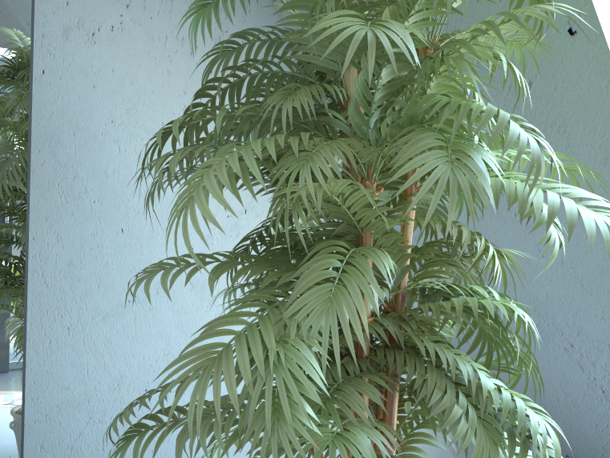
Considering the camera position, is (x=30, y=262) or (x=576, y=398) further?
(x=576, y=398)

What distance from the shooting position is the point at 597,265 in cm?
224

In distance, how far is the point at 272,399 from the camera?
41.6 inches

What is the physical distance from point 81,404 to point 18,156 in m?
0.77

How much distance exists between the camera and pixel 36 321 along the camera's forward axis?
2051 millimetres

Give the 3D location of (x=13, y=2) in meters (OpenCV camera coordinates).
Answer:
(-0.84, -0.65, 2.01)

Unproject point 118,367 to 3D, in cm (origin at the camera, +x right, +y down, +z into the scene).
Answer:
(-59, 44, 221)

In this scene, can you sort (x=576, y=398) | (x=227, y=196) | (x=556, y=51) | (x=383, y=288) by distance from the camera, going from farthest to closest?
(x=576, y=398)
(x=227, y=196)
(x=556, y=51)
(x=383, y=288)

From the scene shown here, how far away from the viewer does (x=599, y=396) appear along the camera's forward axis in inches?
103

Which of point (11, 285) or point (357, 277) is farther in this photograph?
point (11, 285)

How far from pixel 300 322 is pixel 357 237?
0.28m

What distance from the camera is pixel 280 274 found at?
1.25 m

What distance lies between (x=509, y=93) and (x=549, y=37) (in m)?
0.23

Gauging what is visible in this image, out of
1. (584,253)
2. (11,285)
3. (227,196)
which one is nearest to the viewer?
(11,285)

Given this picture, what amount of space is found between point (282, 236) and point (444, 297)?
35cm

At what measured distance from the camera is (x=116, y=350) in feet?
7.22

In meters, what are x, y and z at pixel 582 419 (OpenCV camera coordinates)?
(1.05, 0.72, 2.77)

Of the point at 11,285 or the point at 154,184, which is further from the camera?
the point at 11,285

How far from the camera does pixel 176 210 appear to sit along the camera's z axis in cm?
107

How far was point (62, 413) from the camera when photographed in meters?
2.10

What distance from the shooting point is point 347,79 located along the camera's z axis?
1.40 m

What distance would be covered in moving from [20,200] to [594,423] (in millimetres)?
2190

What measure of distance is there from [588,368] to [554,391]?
0.26 metres
